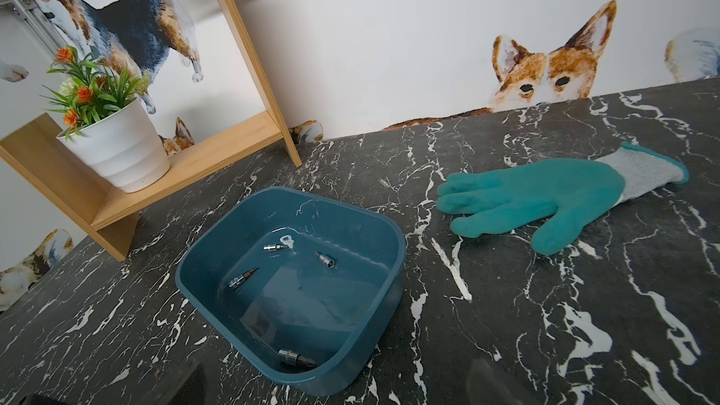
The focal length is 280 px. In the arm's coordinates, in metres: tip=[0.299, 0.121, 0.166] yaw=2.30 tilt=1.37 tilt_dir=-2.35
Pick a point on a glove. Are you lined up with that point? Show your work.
Glove: at (556, 203)
Where the gripper would land if lowered vertically: below the picture
Offset right in the picture ≈ 0.190 m
Offset up in the picture ≈ 0.188 m
Picture right, in the arm's axes = (cos(yaw), sin(yaw)) = (cos(2.30), sin(2.30)) = (-0.666, 0.746)
Picture up, in the arm's axes = (-sin(yaw), cos(yaw)) = (-0.746, -0.666)
Move = offset right × picture right + offset up × picture up = 0.190 × (-0.666, 0.746) + 0.188 × (-0.746, -0.666) = (-0.267, 0.017) m
New position = tip + move = (0.299, 0.121) + (-0.267, 0.017) = (0.032, 0.138) m
Distance to move = √((-0.267)² + 0.017²) = 0.268 m
Lined up (within 0.02 m)? 0.268 ≥ 0.02, so no
